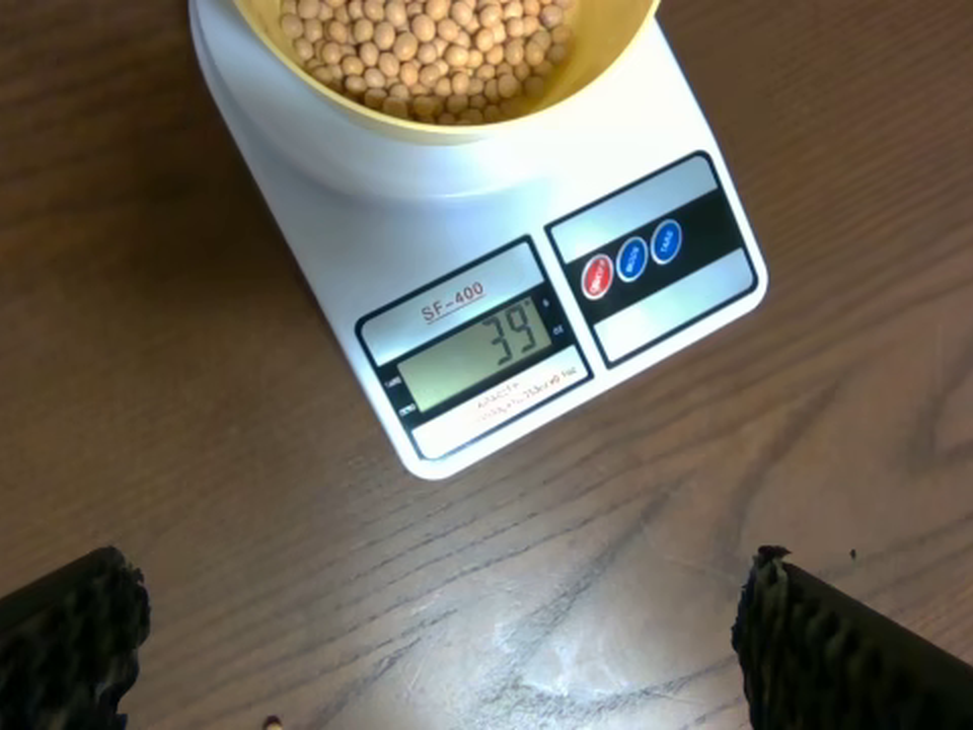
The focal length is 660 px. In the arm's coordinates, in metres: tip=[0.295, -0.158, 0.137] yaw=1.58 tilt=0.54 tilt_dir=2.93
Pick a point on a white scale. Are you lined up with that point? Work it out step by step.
White scale: at (534, 256)
Spot straight below the gripper: (393, 487)
Offset right in the picture ≈ 0.046 m
Offset up in the picture ≈ 0.082 m
Picture right, in the arm's axes = (cos(yaw), sin(yaw)) = (cos(1.58), sin(1.58)) = (-0.009, 1.000)
Picture up, in the arm's axes = (-sin(yaw), cos(yaw)) = (-1.000, -0.009)
Move = offset right × picture right + offset up × picture up = 0.046 × (-0.009, 1.000) + 0.082 × (-1.000, -0.009) = (-0.082, 0.045) m
Target = tip + move = (0.295, -0.158) + (-0.082, 0.045) = (0.213, -0.113) m
Distance to move = √((-0.082)² + 0.045²) = 0.094 m
Lined up (within 0.02 m)? 0.094 ≥ 0.02, so no
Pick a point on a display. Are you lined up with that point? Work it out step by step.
Display: at (507, 335)
Spot straight below the gripper: (393, 487)
Offset right in the picture ≈ 0.038 m
Offset up in the picture ≈ 0.055 m
Picture right, in the arm's axes = (cos(yaw), sin(yaw)) = (cos(1.58), sin(1.58)) = (-0.009, 1.000)
Picture up, in the arm's axes = (-sin(yaw), cos(yaw)) = (-1.000, -0.009)
Move = offset right × picture right + offset up × picture up = 0.038 × (-0.009, 1.000) + 0.055 × (-1.000, -0.009) = (-0.055, 0.038) m
Target = tip + move = (0.295, -0.158) + (-0.055, 0.038) = (0.240, -0.120) m
Distance to move = √((-0.055)² + 0.038²) = 0.067 m
Lined up (within 0.02 m)? 0.067 ≥ 0.02, so no
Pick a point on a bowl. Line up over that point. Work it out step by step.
Bowl: at (596, 37)
Spot straight below the gripper: (393, 487)
Offset right in the picture ≈ 0.051 m
Offset up in the picture ≈ 0.134 m
Picture right, in the arm's axes = (cos(yaw), sin(yaw)) = (cos(1.58), sin(1.58)) = (-0.009, 1.000)
Picture up, in the arm's axes = (-sin(yaw), cos(yaw)) = (-1.000, -0.009)
Move = offset right × picture right + offset up × picture up = 0.051 × (-0.009, 1.000) + 0.134 × (-1.000, -0.009) = (-0.134, 0.050) m
Target = tip + move = (0.295, -0.158) + (-0.134, 0.050) = (0.161, -0.108) m
Distance to move = √((-0.134)² + 0.050²) = 0.143 m
Lined up already (within 0.02 m)? 0.143 ≥ 0.02, so no
